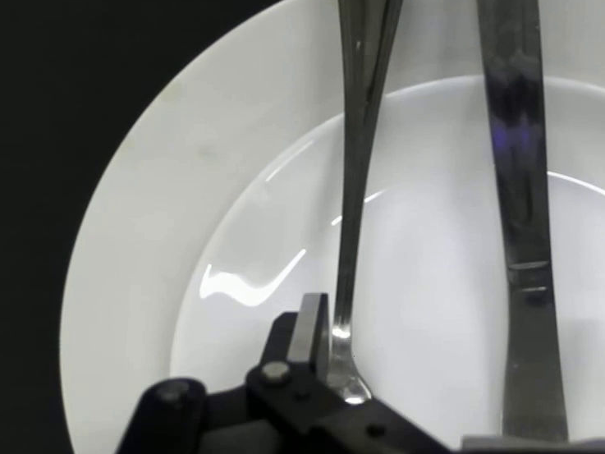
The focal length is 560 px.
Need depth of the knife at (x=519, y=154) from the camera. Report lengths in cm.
15.5

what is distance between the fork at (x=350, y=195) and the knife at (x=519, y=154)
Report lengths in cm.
5.1

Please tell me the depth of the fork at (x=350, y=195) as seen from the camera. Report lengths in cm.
17.1

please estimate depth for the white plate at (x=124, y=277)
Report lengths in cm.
18.0

